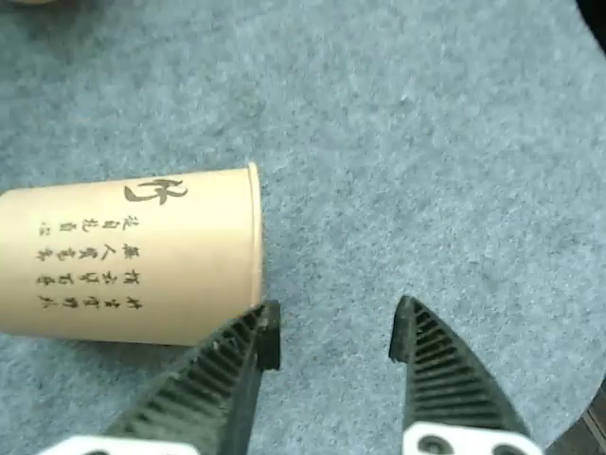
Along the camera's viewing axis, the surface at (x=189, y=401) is 8.7 cm out.
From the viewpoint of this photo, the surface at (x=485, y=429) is 7.8 cm away.
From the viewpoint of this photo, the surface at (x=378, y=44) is 25.4 cm away.
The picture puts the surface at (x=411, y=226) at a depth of 23.8 cm.
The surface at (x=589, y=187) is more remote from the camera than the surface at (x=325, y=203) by 5.9 cm.
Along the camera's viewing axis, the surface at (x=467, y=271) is 24.3 cm out.
